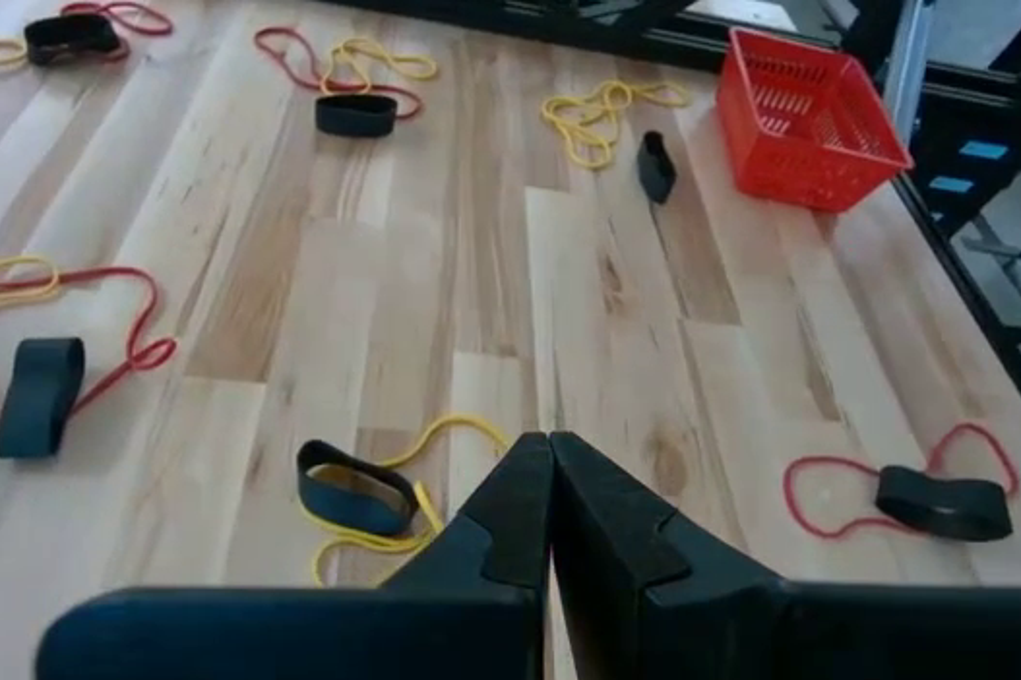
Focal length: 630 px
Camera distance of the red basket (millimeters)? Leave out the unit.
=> 421
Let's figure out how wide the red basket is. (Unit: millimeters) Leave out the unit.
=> 133
